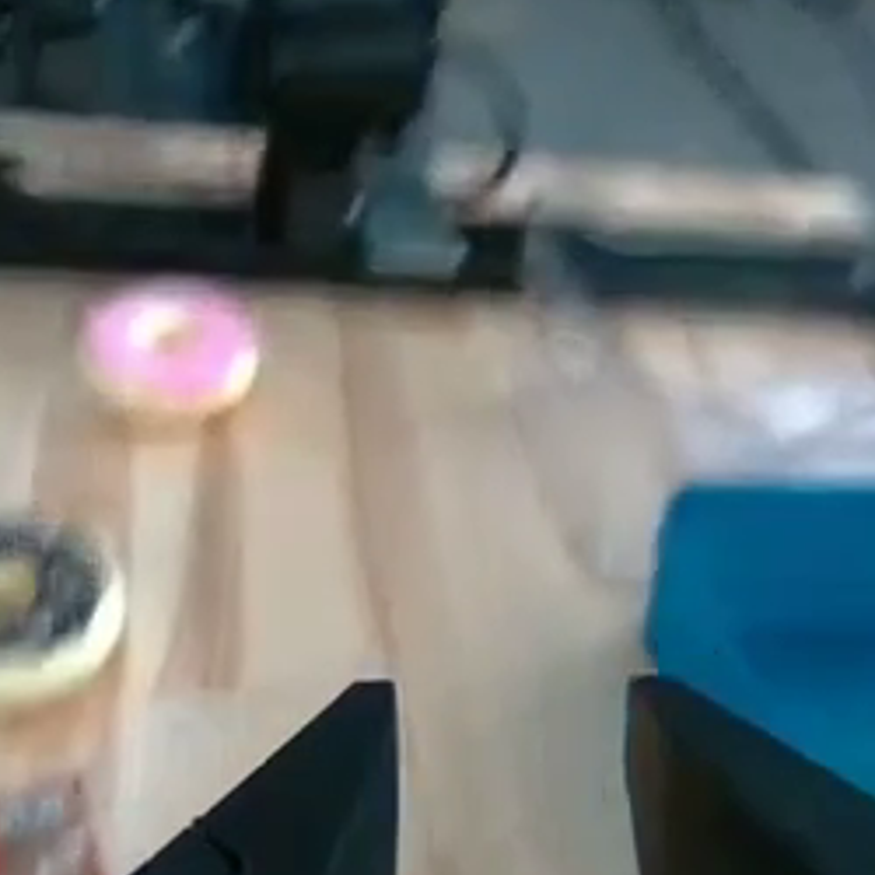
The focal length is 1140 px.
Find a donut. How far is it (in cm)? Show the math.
Pixel: (173, 351)
Edge pixels: (82, 351), (257, 351)
Apparent span = 257 - 82 = 175 px
Actual span ≈ 7.9 cm
Distance = focal length · actual span / apparent span = 1140 · 7.9 / 175 = 51.5 cm
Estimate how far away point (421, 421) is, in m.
0.552
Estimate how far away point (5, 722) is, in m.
0.391
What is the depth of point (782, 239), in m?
0.722
